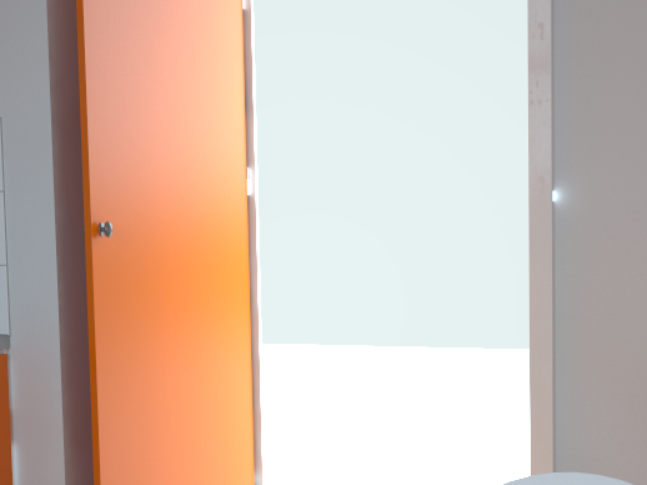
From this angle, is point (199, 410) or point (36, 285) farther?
point (199, 410)

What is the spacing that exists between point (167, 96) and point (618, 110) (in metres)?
1.28

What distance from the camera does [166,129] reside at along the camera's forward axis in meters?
3.03

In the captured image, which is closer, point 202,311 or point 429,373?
point 202,311

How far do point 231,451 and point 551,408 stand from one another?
969 millimetres

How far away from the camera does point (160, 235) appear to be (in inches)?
118

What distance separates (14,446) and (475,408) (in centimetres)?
955

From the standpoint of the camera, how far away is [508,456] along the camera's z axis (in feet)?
31.8

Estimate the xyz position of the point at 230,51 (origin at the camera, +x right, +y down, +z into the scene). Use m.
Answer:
(-0.29, -0.58, 3.39)

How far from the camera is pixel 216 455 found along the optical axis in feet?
10.8

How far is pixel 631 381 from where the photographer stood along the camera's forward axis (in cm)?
323

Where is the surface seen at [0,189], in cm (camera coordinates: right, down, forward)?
(-82, -13, 276)

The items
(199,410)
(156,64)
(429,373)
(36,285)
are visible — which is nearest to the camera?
(36,285)

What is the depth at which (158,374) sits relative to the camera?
9.74ft

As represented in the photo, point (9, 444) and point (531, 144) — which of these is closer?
point (9, 444)

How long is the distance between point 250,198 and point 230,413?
2.24 ft

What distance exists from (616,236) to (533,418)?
1.90 ft

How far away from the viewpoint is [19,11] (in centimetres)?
273

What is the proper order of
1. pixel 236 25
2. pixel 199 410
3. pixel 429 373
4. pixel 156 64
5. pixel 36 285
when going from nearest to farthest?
pixel 36 285 < pixel 156 64 < pixel 199 410 < pixel 236 25 < pixel 429 373

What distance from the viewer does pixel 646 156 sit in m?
3.20

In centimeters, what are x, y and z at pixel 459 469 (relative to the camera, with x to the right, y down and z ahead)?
(113, 190, 926)

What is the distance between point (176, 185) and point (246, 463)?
3.15ft

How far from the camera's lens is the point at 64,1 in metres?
2.79
